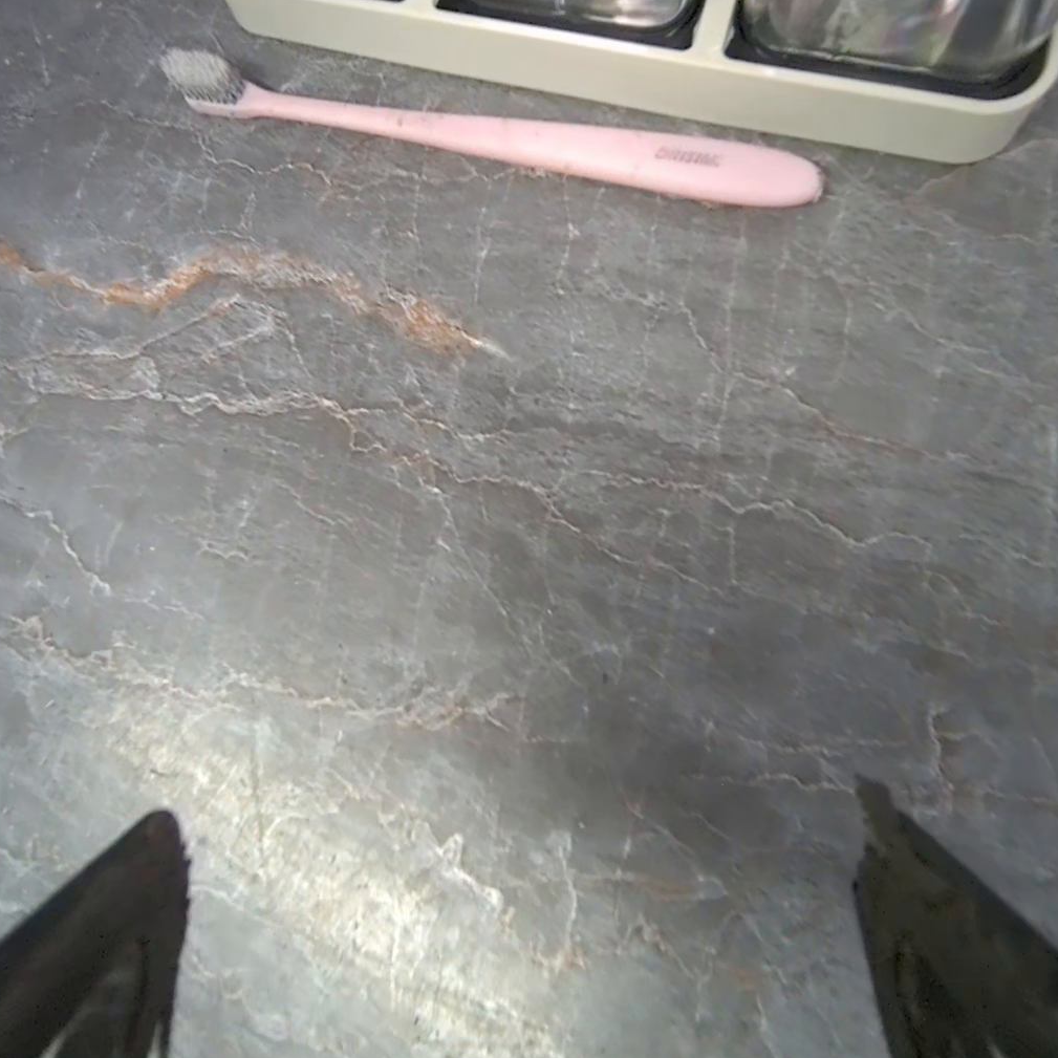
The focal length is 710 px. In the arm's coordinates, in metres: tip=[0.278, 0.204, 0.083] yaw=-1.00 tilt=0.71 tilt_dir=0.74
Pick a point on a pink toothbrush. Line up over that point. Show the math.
Pink toothbrush: at (682, 167)
Where the gripper would land: (562, 769)
Gap right in the image: about 0.032 m
Gap up in the image: about 0.137 m
Image right, in the arm's axes = (cos(yaw), sin(yaw)) = (cos(-1.00), sin(-1.00)) = (0.540, -0.841)
Image up, in the arm's axes = (-sin(yaw), cos(yaw)) = (0.841, 0.540)
Move = gap right * image right + gap up * image up = 0.032 * (0.540, -0.841) + 0.137 * (0.841, 0.540) = (0.132, 0.047) m
Target = tip + move = (0.278, 0.204) + (0.132, 0.047) = (0.410, 0.251) m
Length of the move = sqrt(0.132^2 + 0.047^2) = 0.140 m
Lined up before the move (within 0.02 m)? 0.140 >= 0.02, so no
